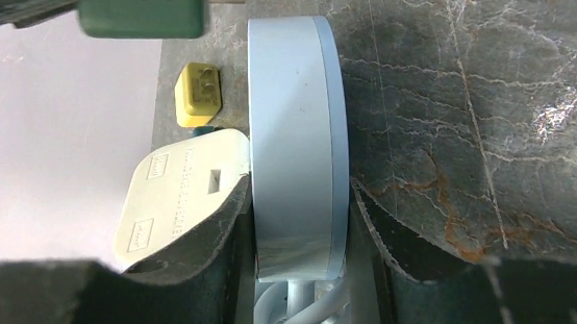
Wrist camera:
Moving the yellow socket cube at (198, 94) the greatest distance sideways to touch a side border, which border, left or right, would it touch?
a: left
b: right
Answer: b
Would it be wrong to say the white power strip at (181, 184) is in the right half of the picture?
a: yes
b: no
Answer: a
